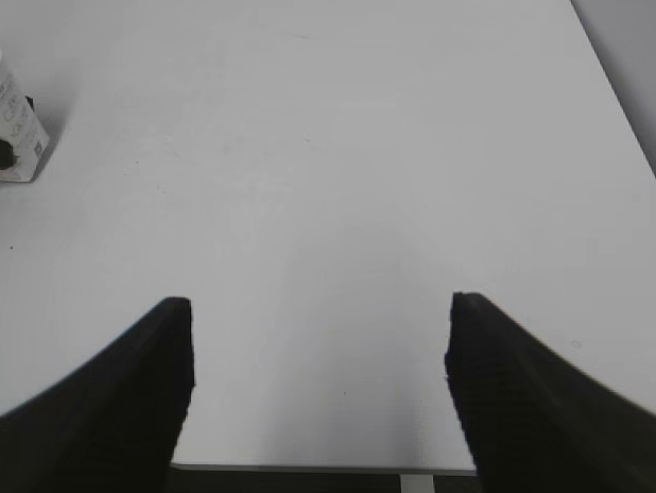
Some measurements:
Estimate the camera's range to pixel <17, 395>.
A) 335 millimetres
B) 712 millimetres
A)
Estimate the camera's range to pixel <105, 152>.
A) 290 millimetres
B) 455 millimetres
B)
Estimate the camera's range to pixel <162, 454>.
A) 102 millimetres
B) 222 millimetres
A)
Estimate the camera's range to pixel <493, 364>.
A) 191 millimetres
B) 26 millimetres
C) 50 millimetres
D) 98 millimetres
D)
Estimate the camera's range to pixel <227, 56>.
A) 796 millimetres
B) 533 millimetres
B)
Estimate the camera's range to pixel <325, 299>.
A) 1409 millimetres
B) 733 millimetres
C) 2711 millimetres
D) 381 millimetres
D)
